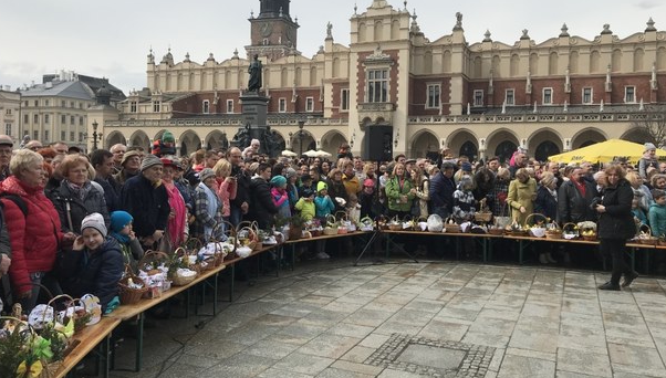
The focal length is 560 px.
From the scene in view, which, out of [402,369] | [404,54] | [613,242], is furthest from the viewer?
[404,54]

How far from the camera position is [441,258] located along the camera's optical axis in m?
11.3

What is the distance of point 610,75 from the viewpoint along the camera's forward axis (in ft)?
154

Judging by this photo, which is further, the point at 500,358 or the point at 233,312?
the point at 233,312

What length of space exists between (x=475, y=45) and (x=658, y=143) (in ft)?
65.4

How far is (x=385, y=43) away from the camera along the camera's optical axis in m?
46.9

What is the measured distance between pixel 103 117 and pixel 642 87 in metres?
52.1

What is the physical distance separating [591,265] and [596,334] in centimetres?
486

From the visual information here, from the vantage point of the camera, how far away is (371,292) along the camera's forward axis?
809cm

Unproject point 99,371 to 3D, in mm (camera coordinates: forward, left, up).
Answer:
(4954, 2060, -1612)

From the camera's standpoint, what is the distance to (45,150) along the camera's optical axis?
22.6 feet

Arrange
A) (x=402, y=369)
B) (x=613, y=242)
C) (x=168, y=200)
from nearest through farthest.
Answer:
(x=402, y=369), (x=168, y=200), (x=613, y=242)

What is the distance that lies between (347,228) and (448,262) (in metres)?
2.05

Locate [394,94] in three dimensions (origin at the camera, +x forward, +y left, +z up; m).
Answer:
(46.59, -5.06, 7.79)

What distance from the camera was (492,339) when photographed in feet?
19.7

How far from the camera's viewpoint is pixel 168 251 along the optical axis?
22.3ft

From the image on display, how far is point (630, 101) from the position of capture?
46.5 metres

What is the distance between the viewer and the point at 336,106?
170 ft

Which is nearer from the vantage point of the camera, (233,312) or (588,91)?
(233,312)

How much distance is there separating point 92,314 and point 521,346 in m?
4.12

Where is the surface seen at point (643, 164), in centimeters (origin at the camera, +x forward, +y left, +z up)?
(1297, -710, 57)

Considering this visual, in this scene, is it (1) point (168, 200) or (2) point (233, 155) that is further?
(2) point (233, 155)

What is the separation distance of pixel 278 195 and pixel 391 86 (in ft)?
126
